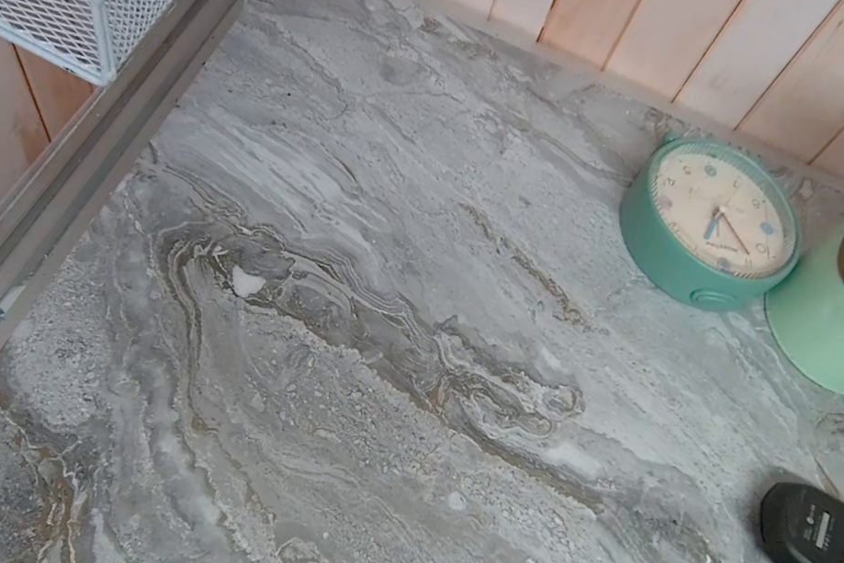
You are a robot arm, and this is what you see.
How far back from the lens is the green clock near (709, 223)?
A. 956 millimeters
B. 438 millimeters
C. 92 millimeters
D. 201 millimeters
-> B
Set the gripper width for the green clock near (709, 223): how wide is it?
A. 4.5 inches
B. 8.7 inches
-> A
